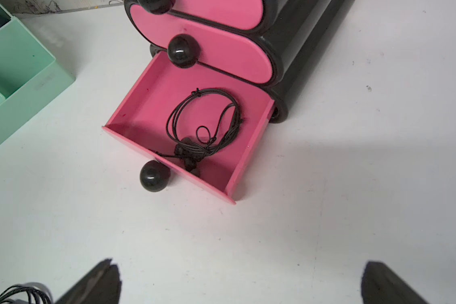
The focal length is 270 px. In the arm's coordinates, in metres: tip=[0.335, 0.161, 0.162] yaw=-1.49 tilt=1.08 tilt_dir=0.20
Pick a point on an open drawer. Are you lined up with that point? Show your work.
Open drawer: pixel (143, 116)
Spot straight below the gripper: (276, 303)
Gap right in the picture ≈ -0.152 m
Gap up in the picture ≈ 0.187 m
Picture right, in the arm's axes = (cos(yaw), sin(yaw)) = (cos(-1.49), sin(-1.49)) = (0.081, -0.997)
Picture up, in the arm's axes = (-sin(yaw), cos(yaw)) = (0.997, 0.081)
Move = gap right × picture right + gap up × picture up = -0.152 × (0.081, -0.997) + 0.187 × (0.997, 0.081) = (0.174, 0.167) m
Target = tip + move = (0.335, 0.161) + (0.174, 0.167) = (0.509, 0.328) m
Length of the move = √(0.174² + 0.167²) = 0.241 m
Lined up (within 0.02 m)? 0.241 ≥ 0.02, so no
